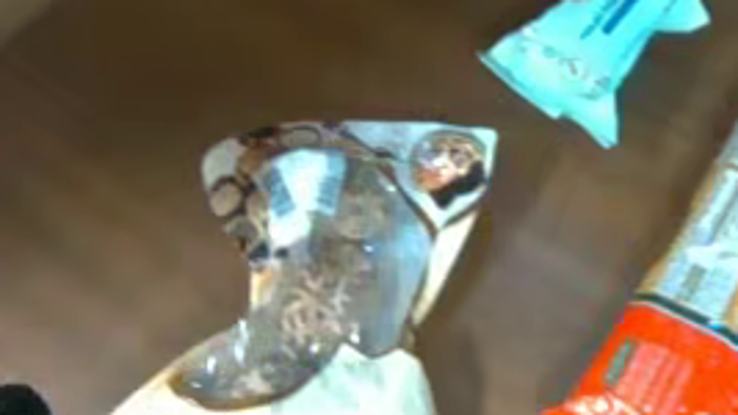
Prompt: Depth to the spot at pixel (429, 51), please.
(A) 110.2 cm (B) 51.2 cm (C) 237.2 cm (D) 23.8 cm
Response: B

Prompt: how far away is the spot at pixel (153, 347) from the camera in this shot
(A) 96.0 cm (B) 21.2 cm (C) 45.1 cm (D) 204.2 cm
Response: C

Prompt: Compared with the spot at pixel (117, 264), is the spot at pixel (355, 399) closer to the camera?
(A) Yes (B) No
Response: A

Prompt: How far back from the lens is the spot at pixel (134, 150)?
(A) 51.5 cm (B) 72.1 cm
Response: A

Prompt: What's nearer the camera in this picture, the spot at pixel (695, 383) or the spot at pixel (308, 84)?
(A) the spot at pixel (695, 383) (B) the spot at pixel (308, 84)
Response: A

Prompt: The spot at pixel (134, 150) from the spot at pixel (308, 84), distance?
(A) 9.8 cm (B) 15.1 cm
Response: A

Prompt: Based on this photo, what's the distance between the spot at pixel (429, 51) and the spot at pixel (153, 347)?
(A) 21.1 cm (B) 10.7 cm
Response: A

